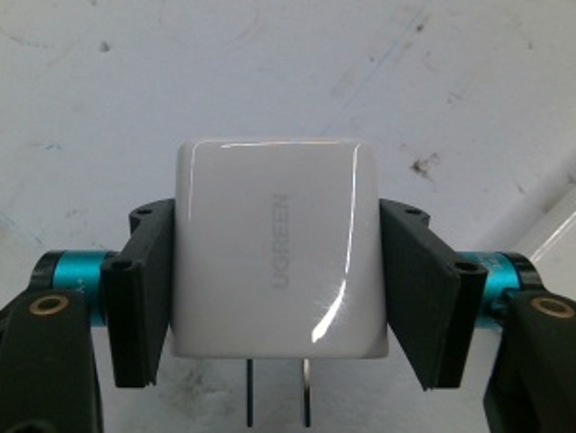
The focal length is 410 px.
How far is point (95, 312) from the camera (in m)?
0.078
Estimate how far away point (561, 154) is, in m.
0.162
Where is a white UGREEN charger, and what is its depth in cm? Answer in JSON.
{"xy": [280, 297], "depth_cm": 9.2}
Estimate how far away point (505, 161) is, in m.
0.162
